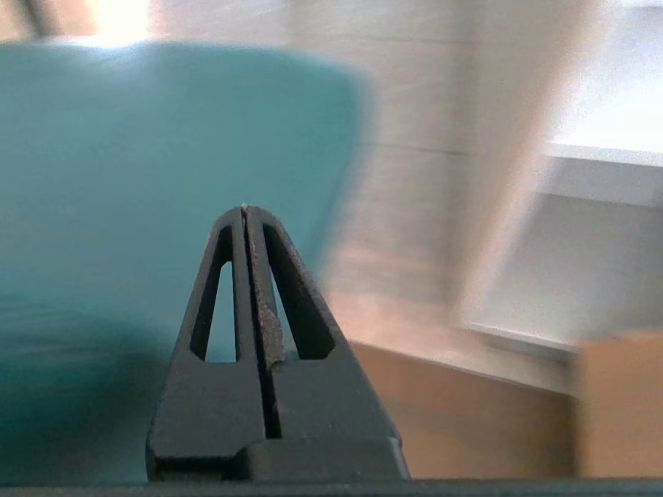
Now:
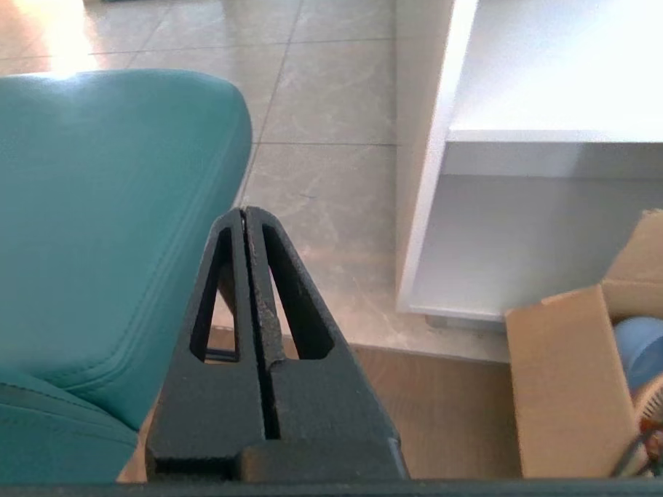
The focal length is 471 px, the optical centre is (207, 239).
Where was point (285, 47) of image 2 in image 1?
[349, 41]
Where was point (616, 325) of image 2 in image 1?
out of view
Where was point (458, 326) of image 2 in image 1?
[517, 349]
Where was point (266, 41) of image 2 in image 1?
[329, 33]
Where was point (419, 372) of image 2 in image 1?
[471, 392]
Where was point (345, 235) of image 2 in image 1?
[401, 241]
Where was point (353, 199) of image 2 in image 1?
[412, 205]
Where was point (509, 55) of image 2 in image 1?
[632, 70]
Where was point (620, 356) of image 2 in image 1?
out of view
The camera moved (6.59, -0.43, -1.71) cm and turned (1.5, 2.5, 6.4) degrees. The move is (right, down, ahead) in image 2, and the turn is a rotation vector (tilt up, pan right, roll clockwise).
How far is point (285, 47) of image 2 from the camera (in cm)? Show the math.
Match in image 1: (349, 41)
Lens distortion: small
Corrected for the turn = (349, 41) rotated by (-1.5, -2.5, -6.4) degrees = (304, 44)
Disparity in x = 304 - 285 = 19 px
Pixels from centre = 304 - 207 = 97 px
Depth = (focal length · move right - pixels from centre · move ahead) / disparity = (471 · 6.59 - 97 · (-1.71)) / 19 = (3103.89 - (-165.87)) / 19 = 3269.76 / 19 = 172.1 cm
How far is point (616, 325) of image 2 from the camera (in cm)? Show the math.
Match in image 1: out of view, so can't triangulate
Depth by eye ≈ 64.3 cm
